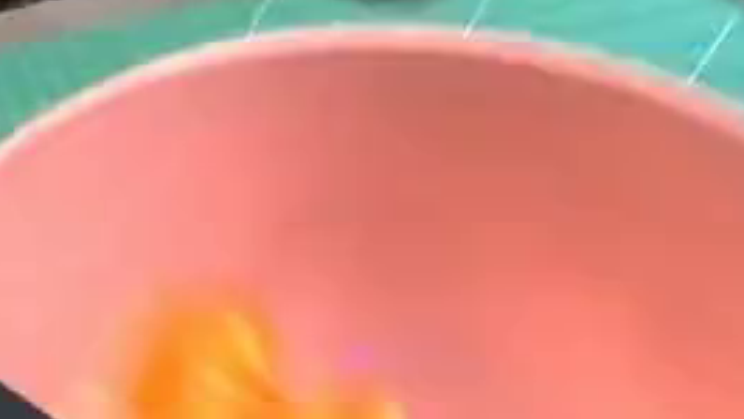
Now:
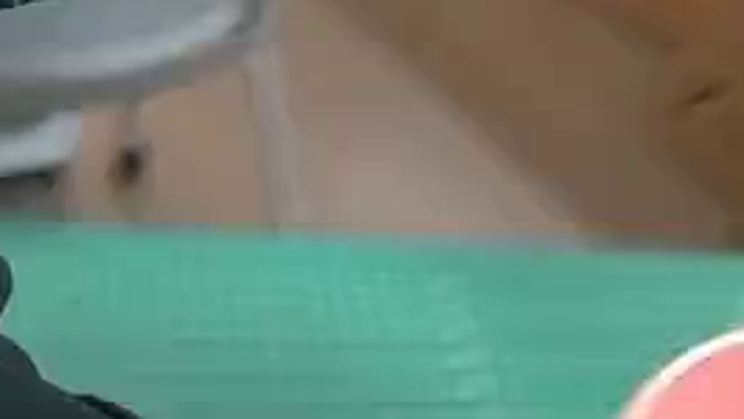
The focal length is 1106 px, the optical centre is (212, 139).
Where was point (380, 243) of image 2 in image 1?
out of view
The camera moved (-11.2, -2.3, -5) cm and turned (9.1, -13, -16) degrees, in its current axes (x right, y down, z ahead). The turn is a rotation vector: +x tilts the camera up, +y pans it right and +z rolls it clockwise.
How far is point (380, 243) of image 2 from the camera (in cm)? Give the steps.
Match in image 1: out of view, so can't triangulate
Depth by eye ≈ 46.7 cm
